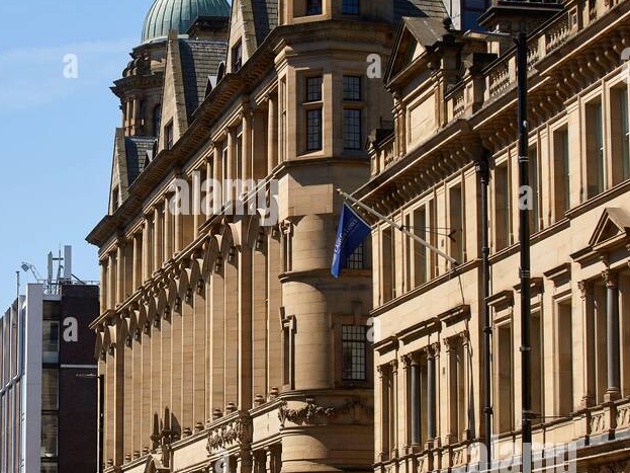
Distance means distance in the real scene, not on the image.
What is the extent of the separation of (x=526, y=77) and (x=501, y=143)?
6.28 meters

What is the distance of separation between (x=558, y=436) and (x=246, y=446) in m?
29.4

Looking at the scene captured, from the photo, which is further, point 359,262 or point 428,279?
point 359,262

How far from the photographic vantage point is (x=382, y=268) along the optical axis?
205 feet

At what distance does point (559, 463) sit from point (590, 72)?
918cm

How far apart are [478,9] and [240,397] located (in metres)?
20.9

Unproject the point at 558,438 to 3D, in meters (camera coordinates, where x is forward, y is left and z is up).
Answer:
(47.18, -5.85, -4.84)

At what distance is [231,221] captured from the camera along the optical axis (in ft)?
259

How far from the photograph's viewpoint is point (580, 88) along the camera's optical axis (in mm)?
46425

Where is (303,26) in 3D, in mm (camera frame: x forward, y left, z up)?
(69345, 397, 7430)

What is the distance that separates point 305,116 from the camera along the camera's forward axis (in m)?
70.1

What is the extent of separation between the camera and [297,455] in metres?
67.9

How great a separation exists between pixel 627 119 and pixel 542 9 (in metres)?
11.3

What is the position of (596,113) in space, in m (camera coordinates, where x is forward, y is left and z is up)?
(46.31, -6.61, 2.88)

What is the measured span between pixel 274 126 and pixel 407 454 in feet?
59.9

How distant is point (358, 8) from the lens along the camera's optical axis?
69.6 metres

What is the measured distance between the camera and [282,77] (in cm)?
7093

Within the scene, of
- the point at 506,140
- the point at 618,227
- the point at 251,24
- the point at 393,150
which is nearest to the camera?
the point at 618,227

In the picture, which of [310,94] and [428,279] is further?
[310,94]

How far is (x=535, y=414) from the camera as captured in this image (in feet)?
150

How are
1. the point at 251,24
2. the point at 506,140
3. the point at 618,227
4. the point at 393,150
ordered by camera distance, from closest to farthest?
the point at 618,227
the point at 506,140
the point at 393,150
the point at 251,24

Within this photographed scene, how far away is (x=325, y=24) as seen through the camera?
68.9 m

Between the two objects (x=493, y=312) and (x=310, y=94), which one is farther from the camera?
(x=310, y=94)
